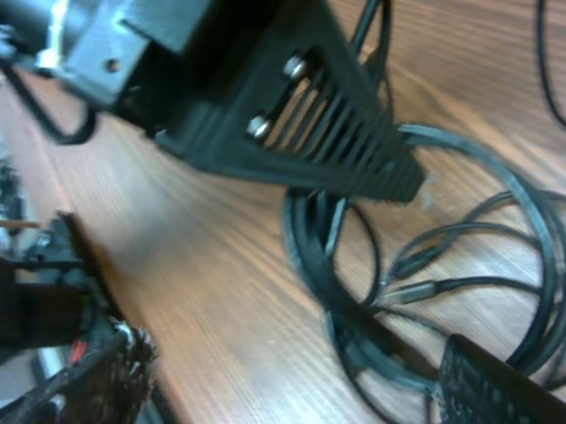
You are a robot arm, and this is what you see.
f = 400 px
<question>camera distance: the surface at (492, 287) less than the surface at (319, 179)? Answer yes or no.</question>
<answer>No.</answer>
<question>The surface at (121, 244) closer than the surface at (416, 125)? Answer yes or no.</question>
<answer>No.</answer>
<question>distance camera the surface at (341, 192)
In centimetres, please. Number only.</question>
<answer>13.2</answer>
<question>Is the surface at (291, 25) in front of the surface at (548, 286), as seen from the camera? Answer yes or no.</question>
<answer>Yes.</answer>
